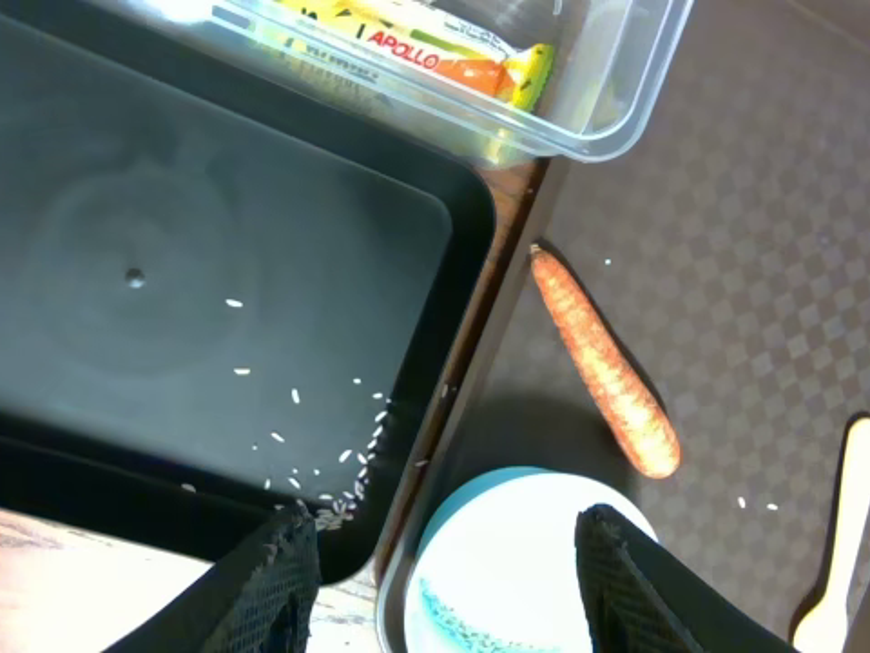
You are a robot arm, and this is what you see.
Input: Where does the yellow spoon sit laterally compared with the fingertips in centimetres? No need to be exact. Number only. Count right as positive.
Output: +24
Input: Tell the distance of the fingers tips to the black tray at (107, 187). Give it in centimetres. No need to be exact. Number only.
Output: 23
Input: How far is the yellow spoon in front of your fingers, counting only the direction they point in centimetres? No need to be exact. Number only.
Output: 19
